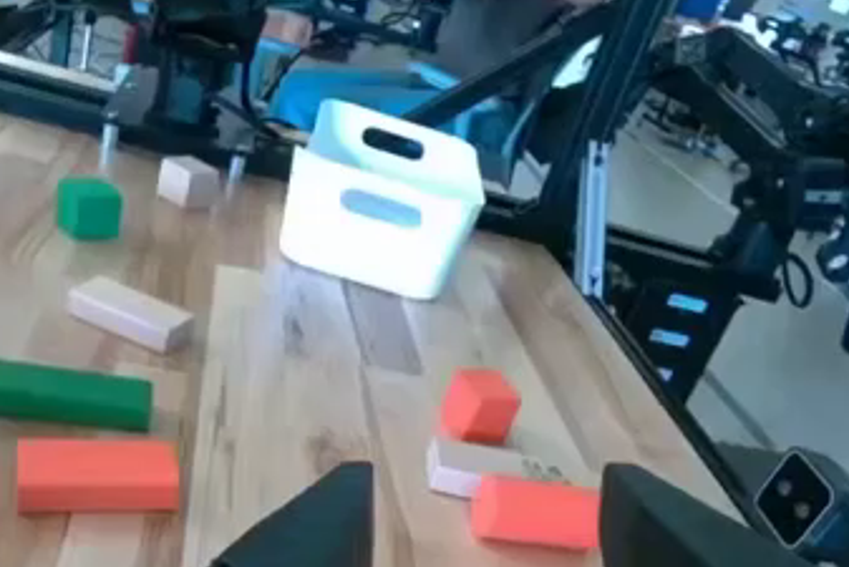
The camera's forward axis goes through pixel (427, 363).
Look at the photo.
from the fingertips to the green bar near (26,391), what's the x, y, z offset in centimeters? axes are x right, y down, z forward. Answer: -18.4, -0.6, 24.5
